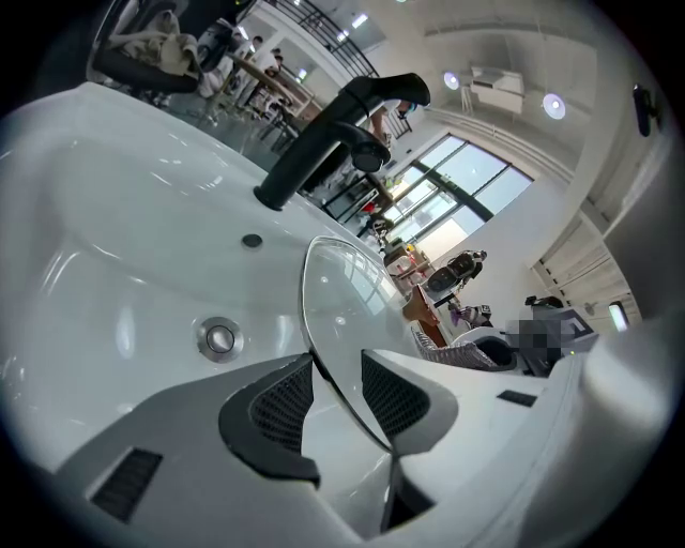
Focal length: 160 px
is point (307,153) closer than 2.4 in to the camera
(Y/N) N
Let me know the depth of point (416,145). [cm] I'd say 425.5 cm.
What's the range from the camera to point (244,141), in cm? Somewhere near 152.1 cm.
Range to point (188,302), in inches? Its depth is about 5.2 in.
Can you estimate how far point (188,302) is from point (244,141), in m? roughly 2.376 m
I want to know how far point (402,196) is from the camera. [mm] I'd estimate 4476 mm.
